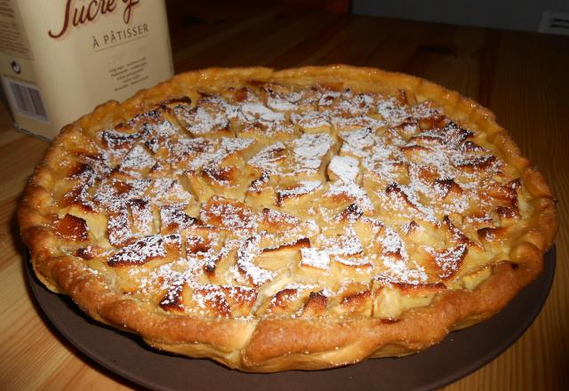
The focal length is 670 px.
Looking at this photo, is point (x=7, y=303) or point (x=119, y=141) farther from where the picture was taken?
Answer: point (x=119, y=141)
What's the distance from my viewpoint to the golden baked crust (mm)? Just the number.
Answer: 340
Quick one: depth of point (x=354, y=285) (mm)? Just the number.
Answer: 306
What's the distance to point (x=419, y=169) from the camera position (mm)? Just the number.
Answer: 377
